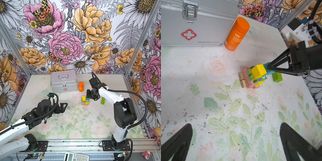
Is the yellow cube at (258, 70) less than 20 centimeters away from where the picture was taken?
No
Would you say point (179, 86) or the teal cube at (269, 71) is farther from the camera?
The farther one is the teal cube at (269, 71).
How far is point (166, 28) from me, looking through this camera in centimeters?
Its depth is about 20.2 centimeters.
